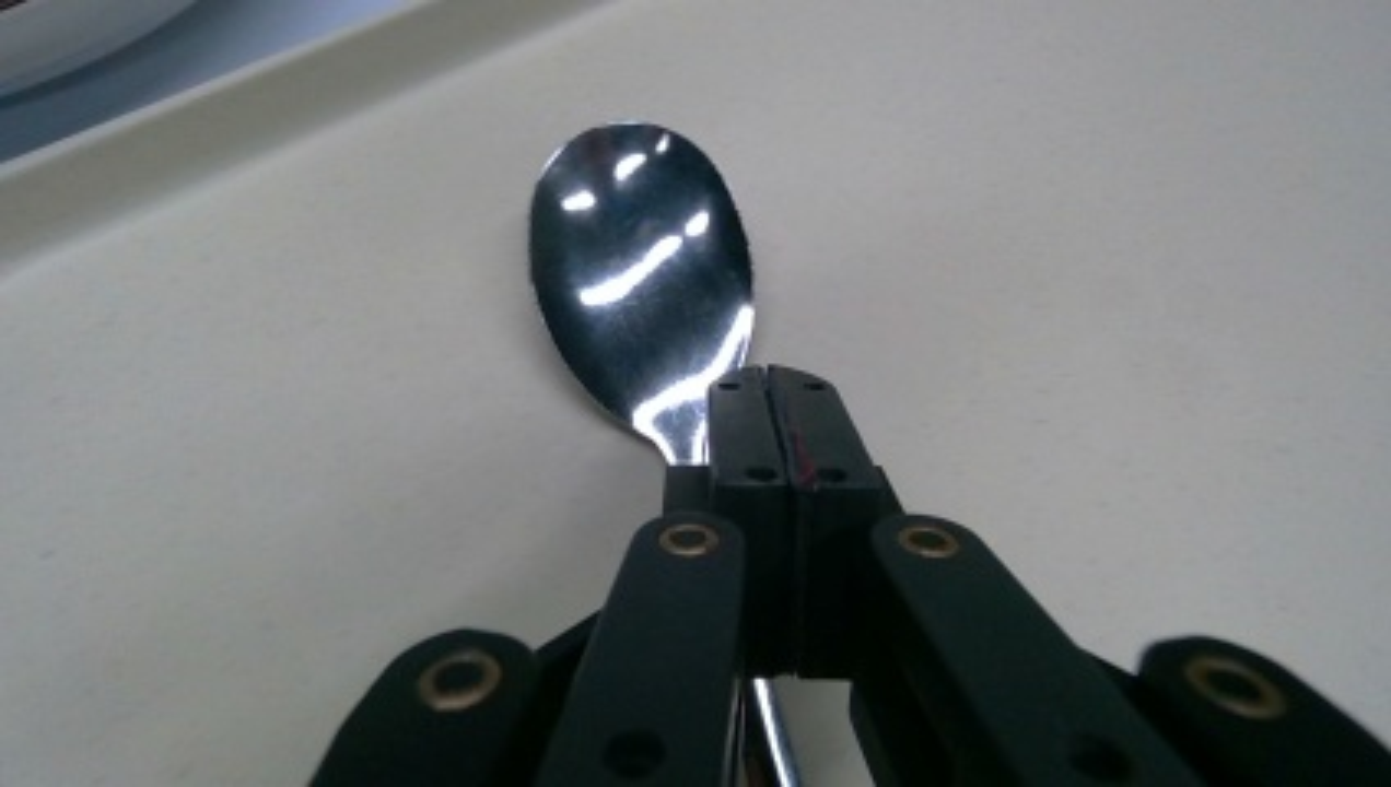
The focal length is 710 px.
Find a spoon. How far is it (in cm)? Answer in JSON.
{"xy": [641, 244], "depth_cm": 9.8}
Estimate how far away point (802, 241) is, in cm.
13.3
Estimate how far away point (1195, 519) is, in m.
0.115
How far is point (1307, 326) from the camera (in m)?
0.132
